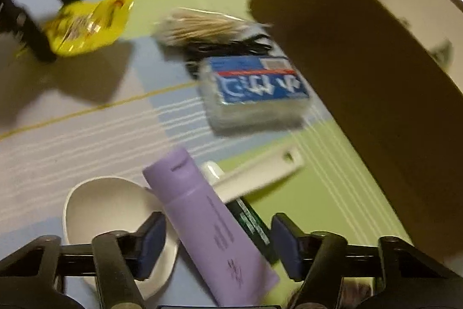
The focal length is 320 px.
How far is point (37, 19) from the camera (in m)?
0.26
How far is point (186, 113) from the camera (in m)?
0.24
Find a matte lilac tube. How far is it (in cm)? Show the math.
Position in the image: (239, 275)
Opposite edges: (185, 248), (231, 214)
Apparent size = sqrt((231 - 185)**2 + (248 - 214)**2) = 57 px
True size ~ 3.1 cm
Depth = focal length * true size / apparent size = 320 * 3.1 / 57 = 17.4 cm
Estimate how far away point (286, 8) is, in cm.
28.6
